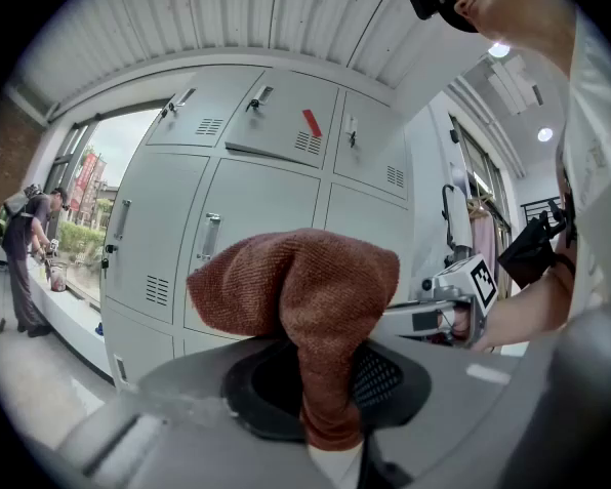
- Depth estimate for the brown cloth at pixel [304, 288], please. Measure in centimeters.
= 6.5
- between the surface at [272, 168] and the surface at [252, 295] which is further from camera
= surface at [272, 168]
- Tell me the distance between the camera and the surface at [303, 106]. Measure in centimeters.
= 38.6
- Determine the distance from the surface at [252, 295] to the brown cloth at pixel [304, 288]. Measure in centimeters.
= 2.5
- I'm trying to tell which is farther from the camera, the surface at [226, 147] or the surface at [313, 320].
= surface at [226, 147]
